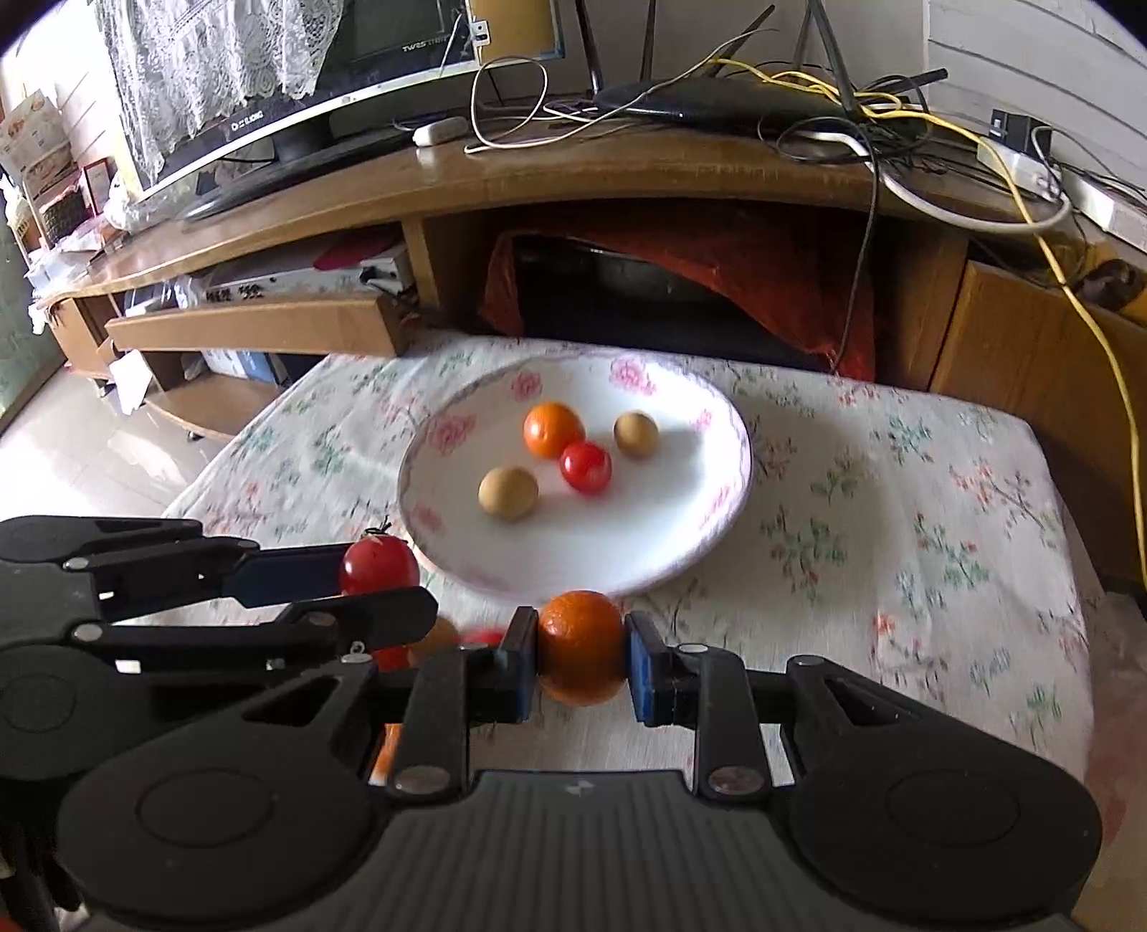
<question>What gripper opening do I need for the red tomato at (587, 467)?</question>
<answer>About 2.9 cm.</answer>
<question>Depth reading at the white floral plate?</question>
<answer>About 27.1 cm.</answer>
